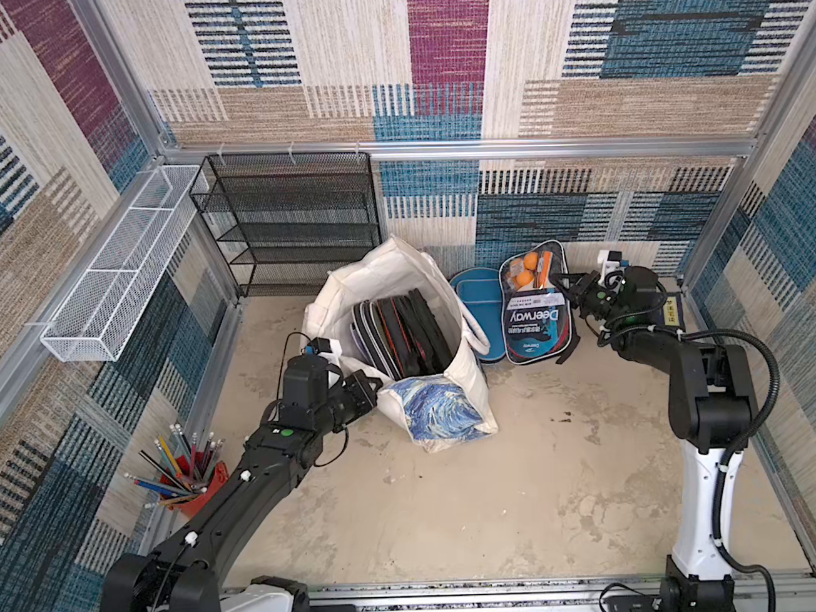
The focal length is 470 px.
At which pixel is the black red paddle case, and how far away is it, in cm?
(405, 335), 91.7 cm
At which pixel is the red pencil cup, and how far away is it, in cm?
(185, 475), 81.9 cm
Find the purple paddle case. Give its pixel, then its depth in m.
(366, 332), 0.891 m
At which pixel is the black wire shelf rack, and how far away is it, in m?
(276, 219), 1.110 m
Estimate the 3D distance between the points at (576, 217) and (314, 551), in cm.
90.0
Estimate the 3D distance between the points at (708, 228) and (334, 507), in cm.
103.3
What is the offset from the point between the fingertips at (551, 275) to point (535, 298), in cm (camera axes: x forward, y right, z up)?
0.3, -3.3, -5.0
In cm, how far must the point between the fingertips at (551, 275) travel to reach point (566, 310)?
9.4
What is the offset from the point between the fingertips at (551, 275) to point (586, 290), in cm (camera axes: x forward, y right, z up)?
-8.3, 5.1, -4.1
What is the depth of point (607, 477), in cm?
91.8
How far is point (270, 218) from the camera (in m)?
1.108
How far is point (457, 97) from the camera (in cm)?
89.4
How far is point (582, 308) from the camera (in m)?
0.972
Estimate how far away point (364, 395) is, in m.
0.746
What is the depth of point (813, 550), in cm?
86.8
